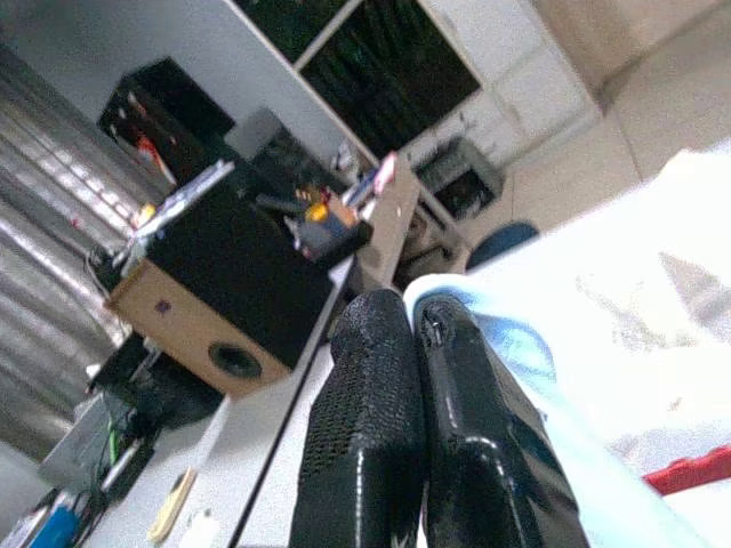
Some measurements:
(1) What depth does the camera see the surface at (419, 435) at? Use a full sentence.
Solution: The z-distance from the camera to the surface at (419, 435) is 6.1 cm.
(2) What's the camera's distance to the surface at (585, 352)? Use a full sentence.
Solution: The surface at (585, 352) is at a depth of 32.4 cm.
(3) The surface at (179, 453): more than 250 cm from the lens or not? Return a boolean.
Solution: False
